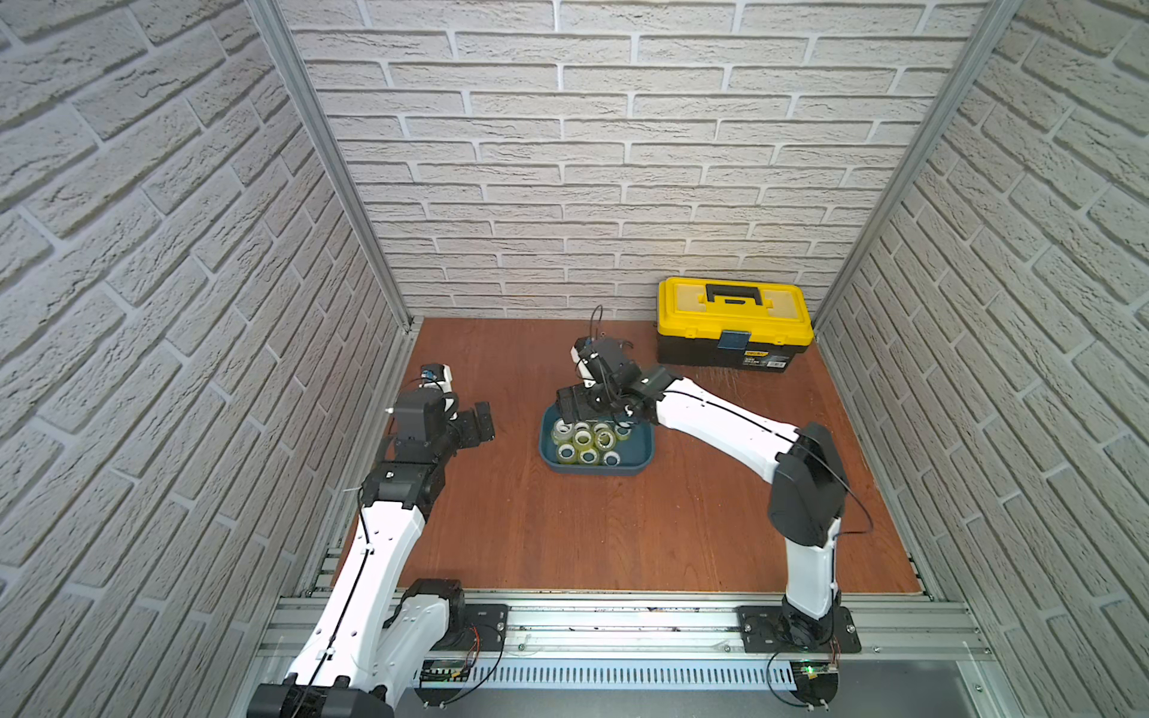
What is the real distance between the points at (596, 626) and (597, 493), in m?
0.244
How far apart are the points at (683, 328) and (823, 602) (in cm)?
59.0
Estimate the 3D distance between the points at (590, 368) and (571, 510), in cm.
36.3
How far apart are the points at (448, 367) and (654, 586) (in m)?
0.549
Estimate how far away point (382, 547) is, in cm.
47.5
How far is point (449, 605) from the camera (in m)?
0.647
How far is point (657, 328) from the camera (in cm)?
104.1
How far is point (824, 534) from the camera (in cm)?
52.2
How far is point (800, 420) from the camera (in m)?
1.035
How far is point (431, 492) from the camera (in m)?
0.542
